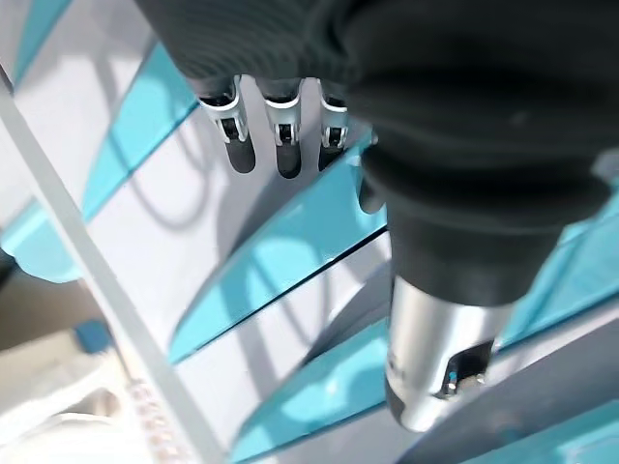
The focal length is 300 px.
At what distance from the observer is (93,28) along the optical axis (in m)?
0.145

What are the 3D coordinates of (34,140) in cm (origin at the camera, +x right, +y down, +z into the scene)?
(-15.9, -6.6, 17.6)

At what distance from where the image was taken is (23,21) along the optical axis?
163mm

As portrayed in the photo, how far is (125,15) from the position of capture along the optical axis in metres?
0.137

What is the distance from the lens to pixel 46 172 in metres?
0.176

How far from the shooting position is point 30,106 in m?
0.173

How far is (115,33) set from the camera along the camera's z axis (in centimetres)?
14.0

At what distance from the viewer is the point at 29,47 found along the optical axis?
0.539ft

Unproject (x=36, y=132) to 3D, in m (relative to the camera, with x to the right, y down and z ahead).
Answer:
(-0.157, -0.070, 0.175)

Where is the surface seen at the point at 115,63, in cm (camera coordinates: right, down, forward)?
(-9.1, -9.1, 14.4)

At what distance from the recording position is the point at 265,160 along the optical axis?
0.130 metres

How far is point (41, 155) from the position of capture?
17.6cm
